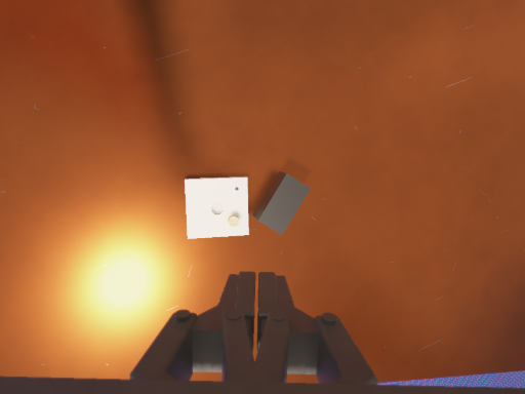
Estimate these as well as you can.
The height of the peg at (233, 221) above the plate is 0.4 inches.
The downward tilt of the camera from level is 77°.
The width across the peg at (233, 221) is 0.5 inches.
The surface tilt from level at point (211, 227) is 0°.
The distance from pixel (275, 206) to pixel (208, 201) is 3.2 inches.
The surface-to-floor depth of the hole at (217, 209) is 0.2 inches.
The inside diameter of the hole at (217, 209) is 0.6 inches.
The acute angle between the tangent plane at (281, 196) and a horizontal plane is 1°.
